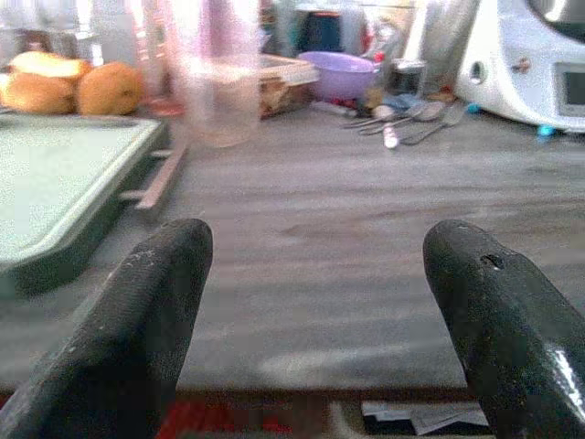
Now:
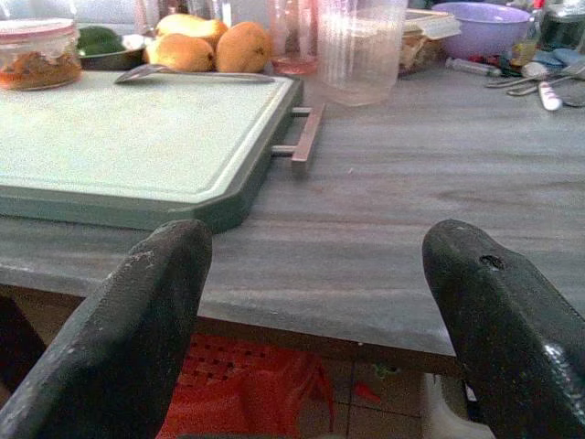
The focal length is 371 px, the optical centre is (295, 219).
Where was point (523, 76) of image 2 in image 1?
[373, 117]
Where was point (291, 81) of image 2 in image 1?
[156, 124]
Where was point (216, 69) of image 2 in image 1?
[76, 111]
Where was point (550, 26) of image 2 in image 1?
[396, 76]
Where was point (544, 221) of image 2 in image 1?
[369, 249]
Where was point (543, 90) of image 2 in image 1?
[386, 130]
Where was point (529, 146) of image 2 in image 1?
[369, 181]
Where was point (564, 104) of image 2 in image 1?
[401, 142]
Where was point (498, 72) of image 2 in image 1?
[354, 113]
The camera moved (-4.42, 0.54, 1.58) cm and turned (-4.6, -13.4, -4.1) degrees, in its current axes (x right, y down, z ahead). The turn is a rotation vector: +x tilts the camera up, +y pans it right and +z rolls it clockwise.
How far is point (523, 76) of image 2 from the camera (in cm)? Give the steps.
Same point in image 1: (373, 117)
Lens distortion: small
With the camera's turn undone = (373, 117) rotated by (4.6, 13.4, 4.1) degrees = (483, 84)
Disparity in x = 483 − 523 = -40 px
Pixels from centre = 483 − 295 = 188 px
Depth = (focal length × move right − pixels from centre × move ahead) ÷ disparity = (371 × (-4.42) − 188 × 1.58) ÷ (-40) = (-1639.82 − 297.04) ÷ (-40) = -1936.86 ÷ (-40) = 48.4 cm
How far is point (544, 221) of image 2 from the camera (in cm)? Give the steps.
Same point in image 1: (369, 249)
Lens distortion: small
With the camera's turn undone = (369, 249) rotated by (4.6, 13.4, 4.1) degrees = (463, 229)
Disparity in x = 463 − 544 = -81 px
Pixels from centre = 463 − 295 = 168 px
Depth = (focal length × move right − pixels from centre × move ahead) ÷ disparity = (371 × (-4.42) − 168 × 1.58) ÷ (-81) = (-1639.82 − 265.44) ÷ (-81) = -1905.26 ÷ (-81) = 23.5 cm
